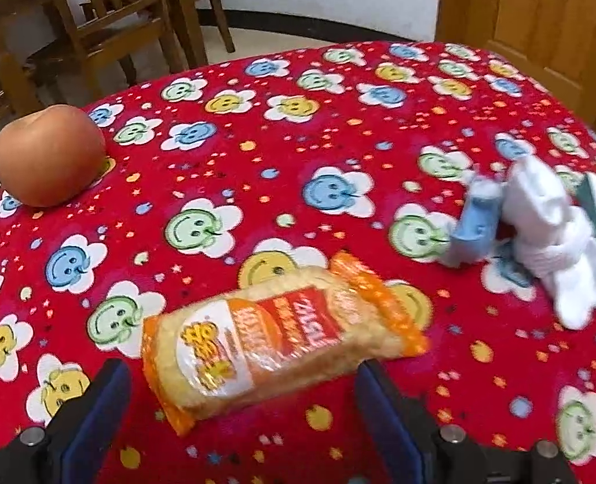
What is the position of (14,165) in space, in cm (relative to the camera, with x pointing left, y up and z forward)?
(16.7, 5.0, 16.1)

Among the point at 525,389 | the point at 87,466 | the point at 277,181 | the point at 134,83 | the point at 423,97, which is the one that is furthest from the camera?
the point at 134,83

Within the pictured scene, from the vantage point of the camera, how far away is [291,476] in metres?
0.10

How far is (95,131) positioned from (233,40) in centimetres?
186.4

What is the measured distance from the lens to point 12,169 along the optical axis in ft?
0.53

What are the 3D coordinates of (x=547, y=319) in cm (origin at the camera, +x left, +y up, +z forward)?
(-12.1, -3.3, 13.7)

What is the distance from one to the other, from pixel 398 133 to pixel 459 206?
2.67 inches

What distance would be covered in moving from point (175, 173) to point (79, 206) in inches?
2.57

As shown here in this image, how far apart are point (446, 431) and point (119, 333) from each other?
0.433 ft

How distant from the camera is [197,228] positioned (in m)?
0.17

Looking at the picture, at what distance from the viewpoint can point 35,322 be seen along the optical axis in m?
0.14

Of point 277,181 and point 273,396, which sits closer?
point 273,396

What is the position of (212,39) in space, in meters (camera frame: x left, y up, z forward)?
(0.441, 1.156, 1.744)

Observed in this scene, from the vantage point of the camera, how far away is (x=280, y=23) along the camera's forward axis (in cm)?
171.7

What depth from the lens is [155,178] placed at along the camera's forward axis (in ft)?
0.65

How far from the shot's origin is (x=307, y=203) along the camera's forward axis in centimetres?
18.1

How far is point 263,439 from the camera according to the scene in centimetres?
11.3

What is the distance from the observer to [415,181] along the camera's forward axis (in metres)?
0.19

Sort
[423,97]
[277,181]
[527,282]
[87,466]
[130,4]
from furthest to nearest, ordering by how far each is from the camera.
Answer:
[130,4] → [423,97] → [277,181] → [527,282] → [87,466]

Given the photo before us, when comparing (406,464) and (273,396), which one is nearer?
(406,464)

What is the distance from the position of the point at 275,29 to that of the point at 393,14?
0.69 metres

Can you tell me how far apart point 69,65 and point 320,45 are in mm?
1226

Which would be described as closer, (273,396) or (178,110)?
(273,396)
